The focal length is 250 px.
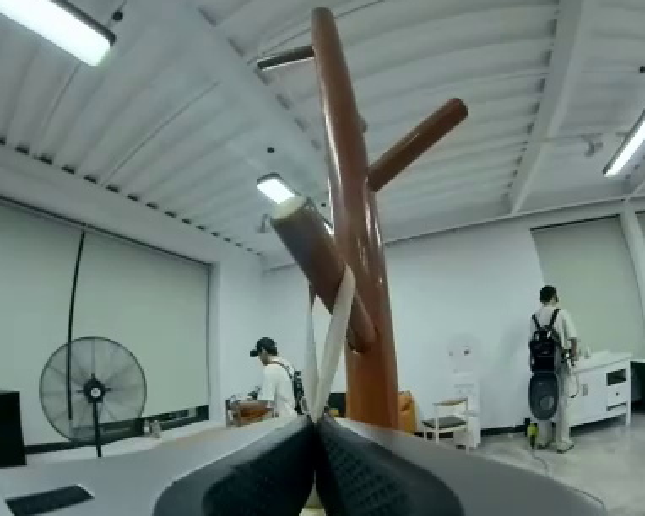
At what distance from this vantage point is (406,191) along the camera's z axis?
12.071 ft

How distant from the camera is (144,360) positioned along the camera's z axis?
3.206m

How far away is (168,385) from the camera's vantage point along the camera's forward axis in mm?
3463

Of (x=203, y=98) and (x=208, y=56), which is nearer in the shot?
(x=208, y=56)

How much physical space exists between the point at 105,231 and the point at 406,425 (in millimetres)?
5370

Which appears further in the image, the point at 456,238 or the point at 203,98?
the point at 456,238

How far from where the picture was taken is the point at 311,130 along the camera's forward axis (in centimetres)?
251.8

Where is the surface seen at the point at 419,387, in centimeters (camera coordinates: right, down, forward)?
(163.2, 210.9, 376.4)

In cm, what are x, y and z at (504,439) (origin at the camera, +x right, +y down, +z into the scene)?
(288.2, 274.0, 291.7)

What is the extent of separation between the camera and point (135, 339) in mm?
3158

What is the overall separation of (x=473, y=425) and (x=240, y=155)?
481.9cm

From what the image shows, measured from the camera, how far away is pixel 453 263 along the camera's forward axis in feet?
13.552

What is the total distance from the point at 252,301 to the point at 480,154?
15.650 feet

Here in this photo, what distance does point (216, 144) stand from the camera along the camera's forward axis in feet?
8.226

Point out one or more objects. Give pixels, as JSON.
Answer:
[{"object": "slanting peg", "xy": [316, 258]}]

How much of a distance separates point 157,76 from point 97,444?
128.19 inches

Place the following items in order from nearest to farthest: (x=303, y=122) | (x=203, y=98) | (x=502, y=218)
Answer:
(x=203, y=98), (x=303, y=122), (x=502, y=218)

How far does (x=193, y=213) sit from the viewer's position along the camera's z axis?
3723 mm
